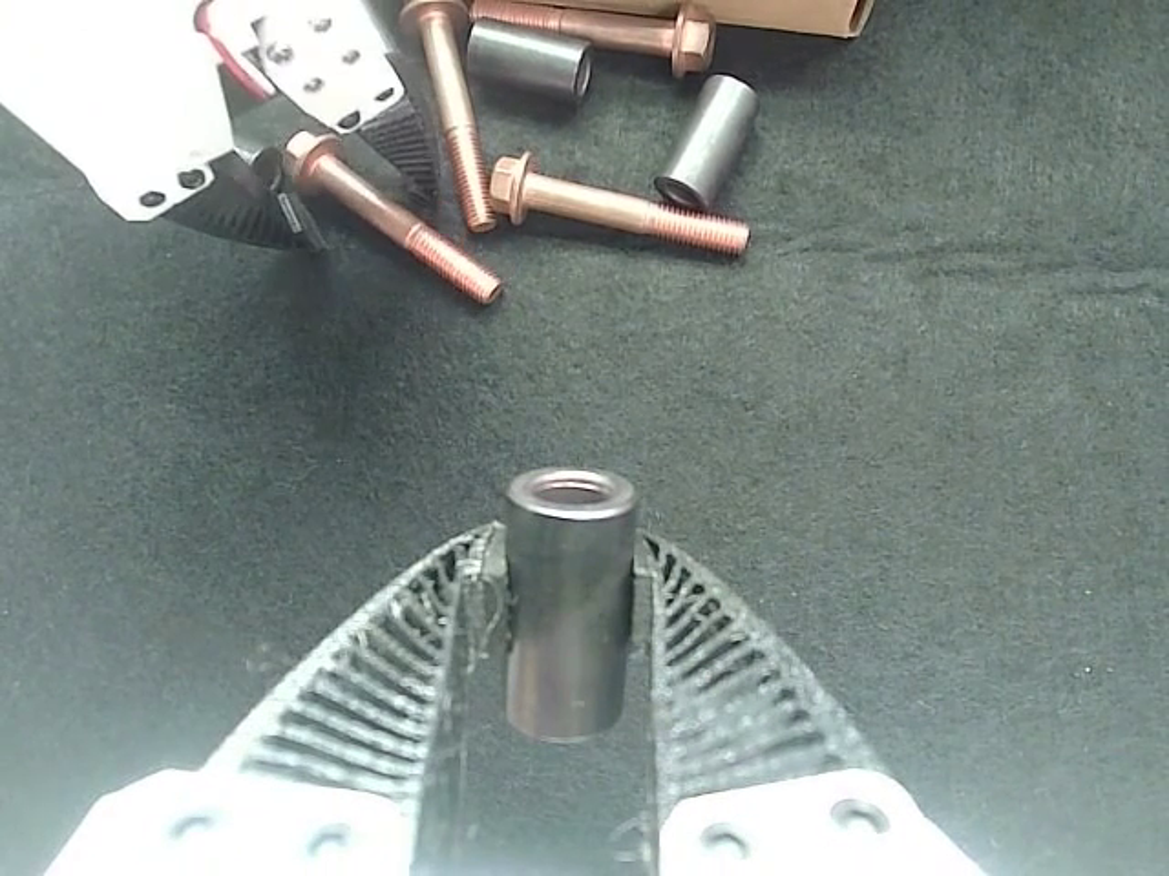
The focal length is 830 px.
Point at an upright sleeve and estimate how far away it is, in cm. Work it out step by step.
Pixel: (568, 594)
Opposite edges: (506, 602), (632, 608)
Apparent span = √((632 - 506)² + (608 - 602)²) = 126 px
Physical span ≈ 1.8 cm
Depth = focal length × physical span / apparent span = 830 × 1.8 / 126 = 11.9 cm
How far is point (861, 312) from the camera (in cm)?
23.6
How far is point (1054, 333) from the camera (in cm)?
22.8
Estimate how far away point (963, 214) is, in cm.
23.6
